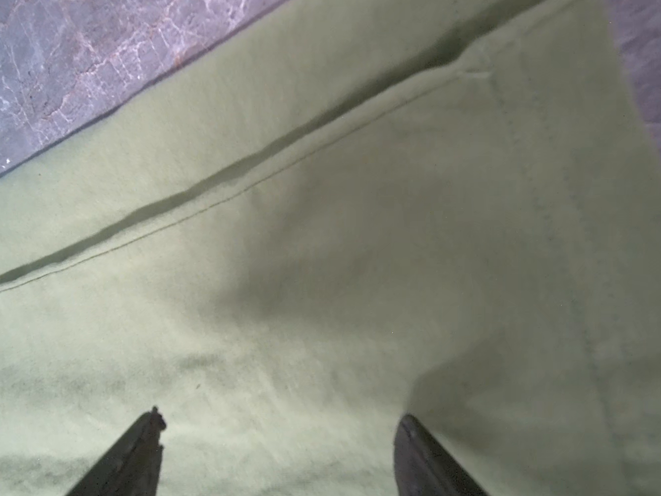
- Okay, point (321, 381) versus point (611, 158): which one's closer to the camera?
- Should be point (611, 158).
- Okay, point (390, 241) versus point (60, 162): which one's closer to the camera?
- Should be point (390, 241).
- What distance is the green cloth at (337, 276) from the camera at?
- Roughly 120mm.
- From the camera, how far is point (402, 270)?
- Close to 115mm.
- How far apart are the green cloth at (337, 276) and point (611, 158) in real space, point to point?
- roughly 80mm
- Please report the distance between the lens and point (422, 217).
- It's about 110mm away.
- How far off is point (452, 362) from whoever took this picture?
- The depth is 116mm.
